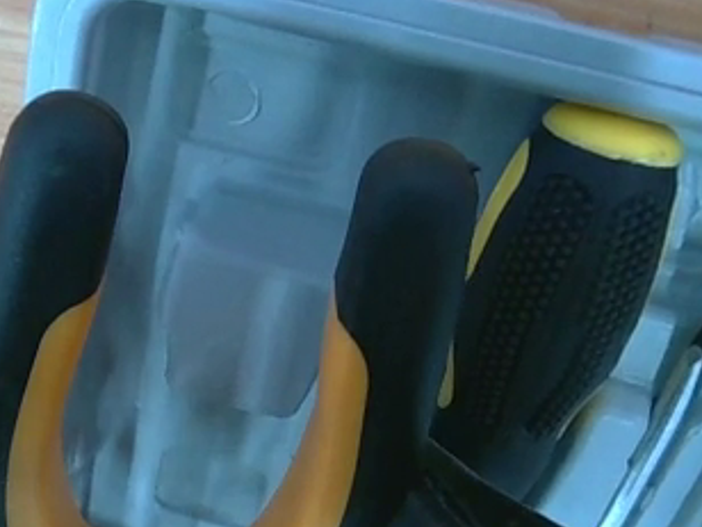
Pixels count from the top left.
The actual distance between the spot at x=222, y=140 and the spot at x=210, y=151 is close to 0.003 metres.
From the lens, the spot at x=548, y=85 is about 0.117 metres away.
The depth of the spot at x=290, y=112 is 0.136 metres.
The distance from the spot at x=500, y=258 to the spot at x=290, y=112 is 0.038 metres.
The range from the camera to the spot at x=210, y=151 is 0.138 metres.
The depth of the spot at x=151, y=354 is 0.155 metres.
